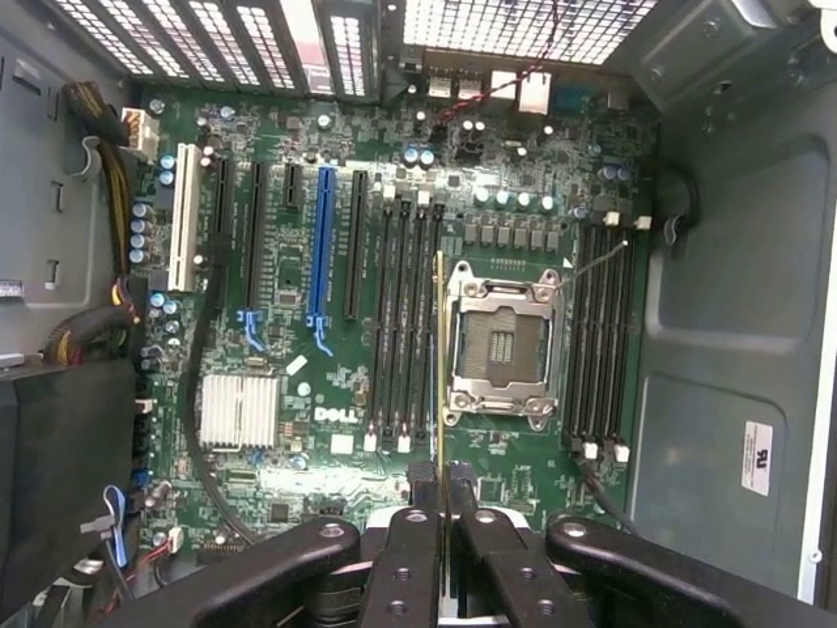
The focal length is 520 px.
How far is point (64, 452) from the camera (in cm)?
22.8
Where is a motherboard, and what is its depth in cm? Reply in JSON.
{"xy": [387, 223], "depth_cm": 31.7}
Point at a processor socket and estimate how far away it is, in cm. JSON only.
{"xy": [506, 323], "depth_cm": 32.3}
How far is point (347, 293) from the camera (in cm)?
31.5
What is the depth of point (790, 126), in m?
0.219
